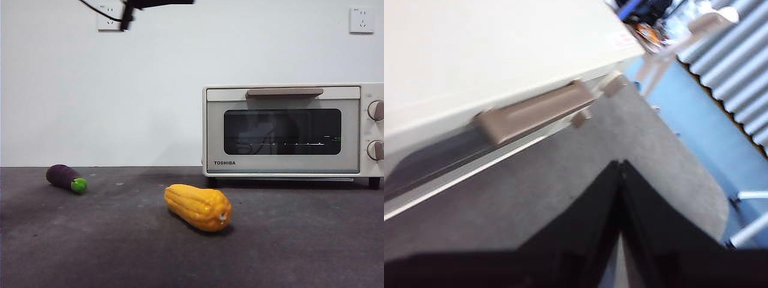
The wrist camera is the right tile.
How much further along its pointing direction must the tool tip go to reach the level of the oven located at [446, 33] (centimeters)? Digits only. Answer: 17.8
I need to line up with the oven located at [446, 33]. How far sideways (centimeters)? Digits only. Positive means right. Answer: -12.5
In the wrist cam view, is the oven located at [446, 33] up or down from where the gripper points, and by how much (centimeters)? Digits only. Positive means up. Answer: +1.2
